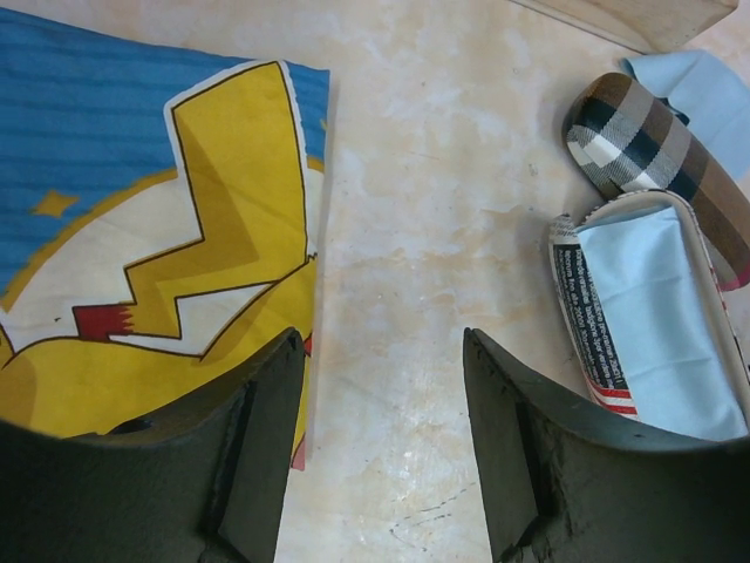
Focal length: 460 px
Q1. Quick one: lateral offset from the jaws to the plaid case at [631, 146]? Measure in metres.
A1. 0.136 metres right.

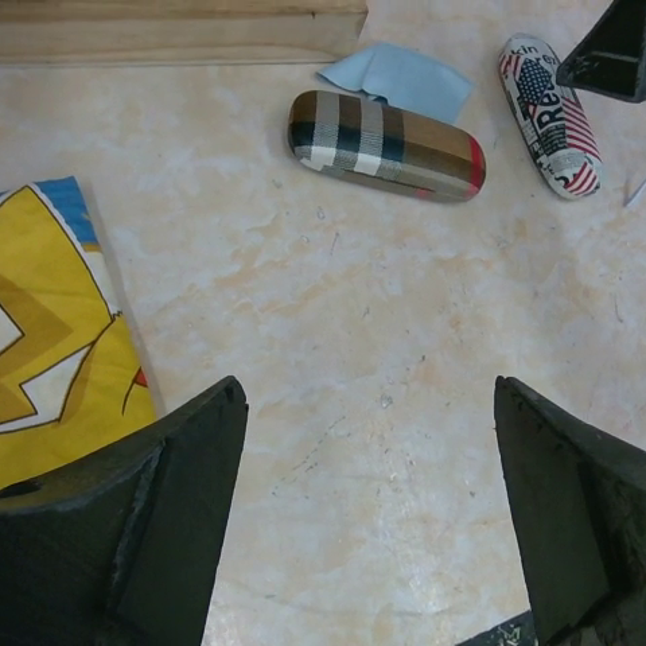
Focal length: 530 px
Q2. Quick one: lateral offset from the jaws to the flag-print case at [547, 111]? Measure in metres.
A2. 0.149 metres right.

